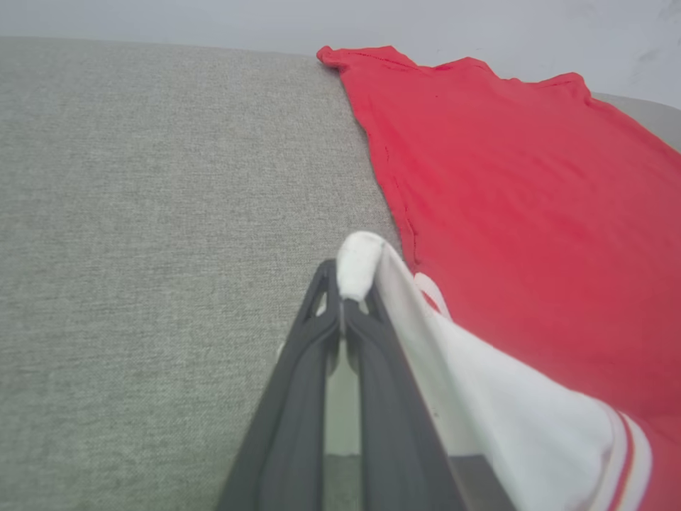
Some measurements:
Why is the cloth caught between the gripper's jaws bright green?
It isn't green; it's white.
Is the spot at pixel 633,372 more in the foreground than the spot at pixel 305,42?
yes
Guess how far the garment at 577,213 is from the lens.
22.6 centimeters
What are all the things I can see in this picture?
A dark gripper holding a white cloth with a red stripe, a red cloth, a grey fabric-like surface and a pale wall behind.
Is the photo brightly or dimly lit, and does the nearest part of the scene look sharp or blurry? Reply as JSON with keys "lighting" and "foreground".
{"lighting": "bright", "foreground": "blurry"}
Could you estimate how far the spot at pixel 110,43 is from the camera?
29.9 centimeters
